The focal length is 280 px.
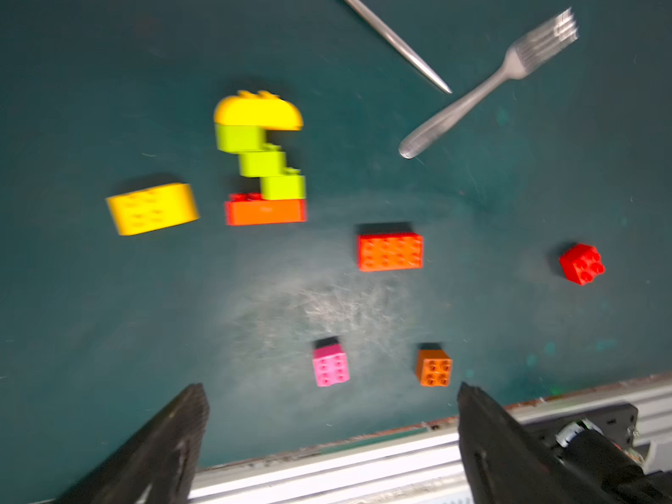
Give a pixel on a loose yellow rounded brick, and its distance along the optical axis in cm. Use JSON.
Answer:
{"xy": [152, 209], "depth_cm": 24.5}

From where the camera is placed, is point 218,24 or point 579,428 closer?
point 218,24

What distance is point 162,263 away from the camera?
0.276 meters

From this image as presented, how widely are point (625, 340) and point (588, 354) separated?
0.186 ft

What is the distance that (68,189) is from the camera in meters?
0.249

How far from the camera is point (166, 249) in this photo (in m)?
0.273

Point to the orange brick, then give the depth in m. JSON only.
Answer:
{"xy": [434, 367], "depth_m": 0.329}

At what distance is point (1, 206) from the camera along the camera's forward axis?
0.799 feet

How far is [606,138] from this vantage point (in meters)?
0.320

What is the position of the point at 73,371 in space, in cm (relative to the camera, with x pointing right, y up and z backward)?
(-26.1, -11.1, -28.5)

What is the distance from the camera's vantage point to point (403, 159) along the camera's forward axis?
29.1cm

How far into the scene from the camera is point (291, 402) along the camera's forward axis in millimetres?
332

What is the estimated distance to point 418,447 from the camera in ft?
1.226

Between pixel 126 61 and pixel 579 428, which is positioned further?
pixel 579 428

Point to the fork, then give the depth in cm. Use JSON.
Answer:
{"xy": [490, 83], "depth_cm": 28.4}

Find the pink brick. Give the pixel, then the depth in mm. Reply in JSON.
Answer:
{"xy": [330, 363], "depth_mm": 307}

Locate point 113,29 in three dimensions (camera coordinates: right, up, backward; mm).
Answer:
(-183, 173, -228)

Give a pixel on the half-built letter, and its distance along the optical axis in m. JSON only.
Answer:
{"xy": [259, 159], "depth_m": 0.239}

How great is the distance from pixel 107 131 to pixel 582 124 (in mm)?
478

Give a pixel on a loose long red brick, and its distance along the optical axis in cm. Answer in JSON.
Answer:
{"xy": [389, 251], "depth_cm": 29.0}

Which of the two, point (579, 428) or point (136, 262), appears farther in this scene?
point (579, 428)

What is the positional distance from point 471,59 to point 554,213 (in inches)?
7.46

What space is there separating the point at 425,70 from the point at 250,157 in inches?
7.27
